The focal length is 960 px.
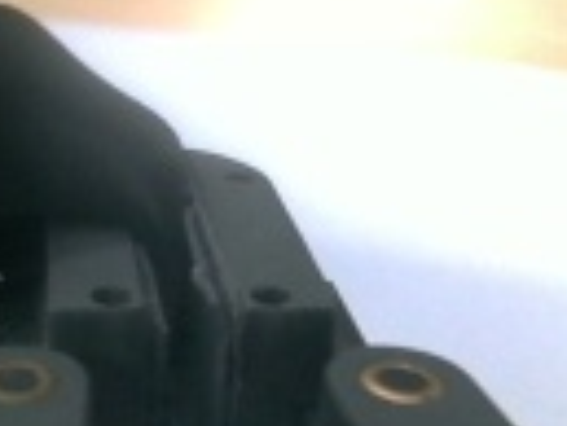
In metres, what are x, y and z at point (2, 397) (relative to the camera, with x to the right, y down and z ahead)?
(-0.020, 0.013, 0.067)

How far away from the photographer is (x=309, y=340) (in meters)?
0.080

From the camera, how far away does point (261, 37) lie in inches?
18.68

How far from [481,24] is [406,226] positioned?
14.6 cm

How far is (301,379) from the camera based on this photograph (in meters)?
0.080

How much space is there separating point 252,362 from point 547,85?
0.309m

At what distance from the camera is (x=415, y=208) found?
335 mm

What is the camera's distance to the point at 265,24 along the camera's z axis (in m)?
0.482

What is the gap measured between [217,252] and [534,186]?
256 millimetres

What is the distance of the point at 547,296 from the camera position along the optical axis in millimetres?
296

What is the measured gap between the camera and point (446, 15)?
45.1 cm

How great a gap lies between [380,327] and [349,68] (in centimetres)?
13.9

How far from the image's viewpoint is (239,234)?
9.2cm

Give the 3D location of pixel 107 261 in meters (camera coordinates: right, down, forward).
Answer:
(-0.016, 0.005, 0.087)

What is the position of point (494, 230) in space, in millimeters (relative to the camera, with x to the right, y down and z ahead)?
(63, 5, 320)

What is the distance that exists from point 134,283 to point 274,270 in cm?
1.2

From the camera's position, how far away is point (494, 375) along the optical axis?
0.921 feet

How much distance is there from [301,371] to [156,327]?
1.2 centimetres
